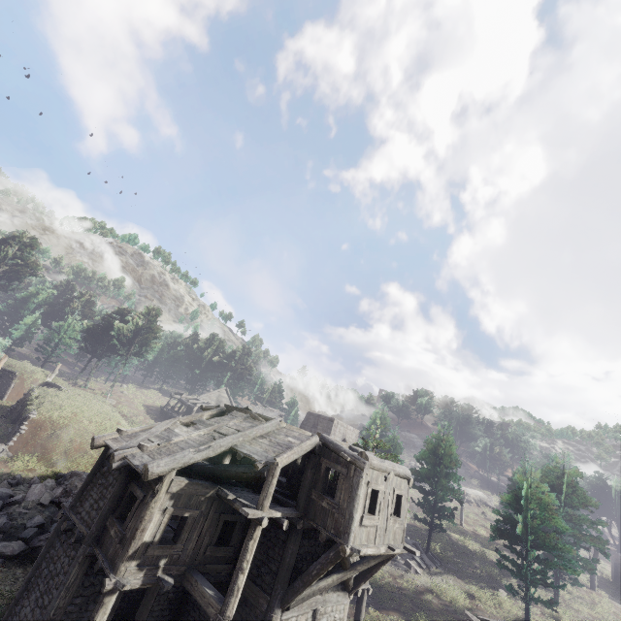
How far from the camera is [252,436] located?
44.0 ft

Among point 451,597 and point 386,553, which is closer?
point 386,553

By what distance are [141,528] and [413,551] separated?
10.8m

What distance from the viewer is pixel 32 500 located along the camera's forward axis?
17.0m

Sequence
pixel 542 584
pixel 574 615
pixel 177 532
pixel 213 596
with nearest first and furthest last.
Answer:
pixel 213 596
pixel 177 532
pixel 542 584
pixel 574 615

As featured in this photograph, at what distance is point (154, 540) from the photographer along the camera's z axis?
1043cm

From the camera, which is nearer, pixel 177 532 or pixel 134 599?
pixel 177 532

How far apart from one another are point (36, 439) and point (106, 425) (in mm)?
4554

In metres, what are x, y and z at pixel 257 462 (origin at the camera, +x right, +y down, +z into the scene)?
(-1.92, 5.52, 11.29)

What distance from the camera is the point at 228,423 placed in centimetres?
1510

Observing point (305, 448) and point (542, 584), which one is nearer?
point (305, 448)

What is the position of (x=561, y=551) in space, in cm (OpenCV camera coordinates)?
(1573, 1512, 1947)

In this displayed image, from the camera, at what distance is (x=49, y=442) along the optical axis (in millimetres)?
22578

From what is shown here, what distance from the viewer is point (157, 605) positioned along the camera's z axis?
41.2 feet

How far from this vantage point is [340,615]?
535 inches

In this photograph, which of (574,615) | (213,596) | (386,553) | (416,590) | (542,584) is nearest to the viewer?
(213,596)

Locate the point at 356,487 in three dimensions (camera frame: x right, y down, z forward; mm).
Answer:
(1695, 6514, 11422)

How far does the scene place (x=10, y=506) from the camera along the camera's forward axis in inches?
639

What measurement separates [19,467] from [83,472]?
152 inches

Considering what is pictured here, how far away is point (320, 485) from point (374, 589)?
569 inches

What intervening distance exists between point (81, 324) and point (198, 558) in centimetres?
5502

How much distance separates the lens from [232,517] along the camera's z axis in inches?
495

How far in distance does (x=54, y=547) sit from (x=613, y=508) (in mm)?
83963
